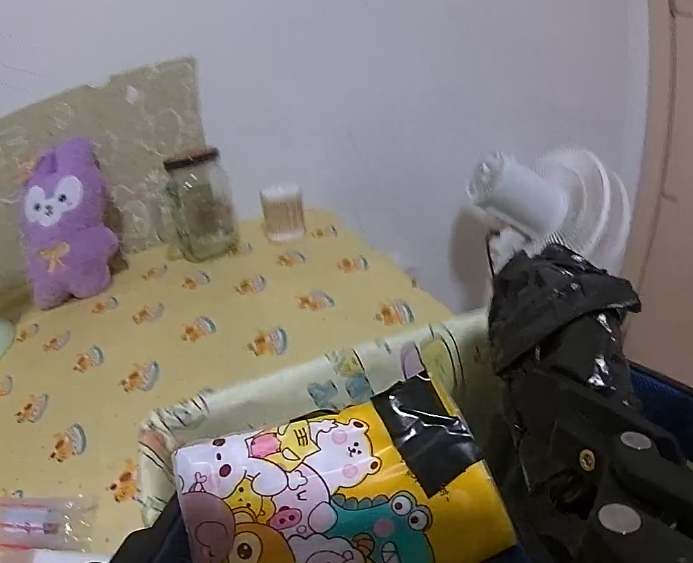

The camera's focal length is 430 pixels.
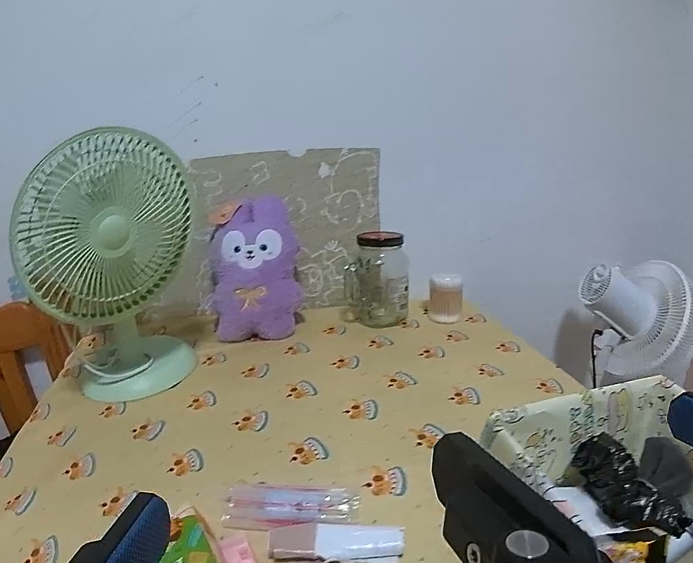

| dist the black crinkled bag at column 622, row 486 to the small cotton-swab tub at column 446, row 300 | 0.469 metres |
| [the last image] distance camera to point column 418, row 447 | 0.372 metres |
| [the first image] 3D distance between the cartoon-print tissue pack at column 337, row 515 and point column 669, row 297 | 1.206 metres |
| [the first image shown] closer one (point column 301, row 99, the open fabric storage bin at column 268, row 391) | the open fabric storage bin at column 268, row 391 |
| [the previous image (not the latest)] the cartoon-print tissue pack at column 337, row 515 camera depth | 0.085 metres |
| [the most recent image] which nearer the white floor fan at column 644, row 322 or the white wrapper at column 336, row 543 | the white wrapper |
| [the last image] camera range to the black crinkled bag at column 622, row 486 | 0.222 metres |
